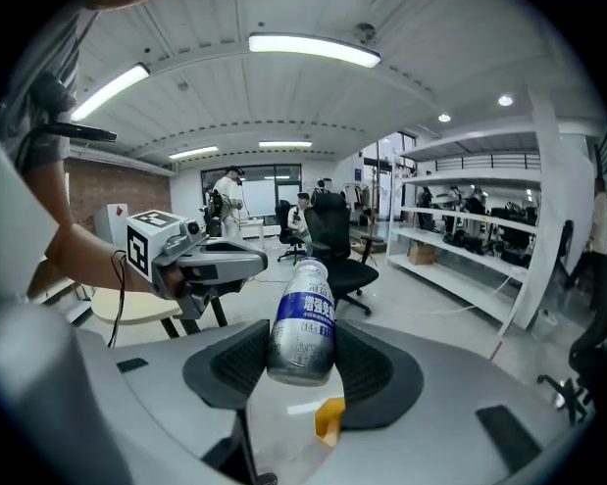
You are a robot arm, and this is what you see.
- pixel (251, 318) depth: 1.36m
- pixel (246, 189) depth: 4.89m
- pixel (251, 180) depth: 4.86m
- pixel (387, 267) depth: 2.35m
